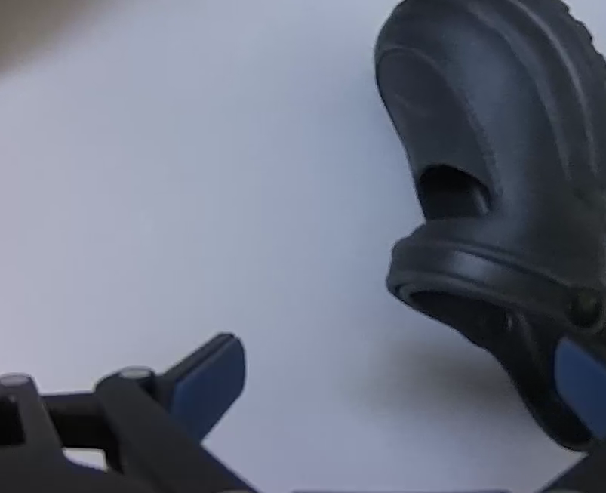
- What's the range from the camera to point 445,359 in inches? Just the number.
= 11.5
- What's the range from the camera to point 422,2 in inches? Just the number.
= 9.3
- What's the range from the camera to point 404,177 in inches? Just the number.
= 12.2
- What's the range from the camera to point 10,483 in inches? Just the number.
= 2.5
- What's the range from the camera to point 430,103 in inches? Just the number.
= 9.9
